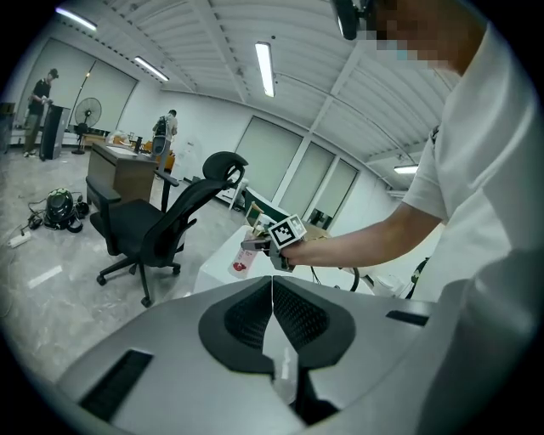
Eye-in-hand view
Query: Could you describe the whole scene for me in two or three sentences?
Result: The photo looks out over a pair of dark gripper jaws into a bright room with white walls, long ceiling lights and a shiny grey floor. On the right, someone in a white short-sleeved shirt reaches out an arm with a device carrying a black-and-white marker. An office chair, a desk, a standing fan and two more people can be seen further back.
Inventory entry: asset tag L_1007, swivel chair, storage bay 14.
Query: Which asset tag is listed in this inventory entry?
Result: Asset tag L_1007
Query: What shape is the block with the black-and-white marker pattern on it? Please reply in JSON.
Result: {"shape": "cube"}
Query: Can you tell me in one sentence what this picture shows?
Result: A wide-angle view from a gripper shows a person in a white shirt reaching over a white table in a bright office-like room, with other people in the background.
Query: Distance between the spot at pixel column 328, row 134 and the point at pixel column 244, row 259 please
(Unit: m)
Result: 3.62 m
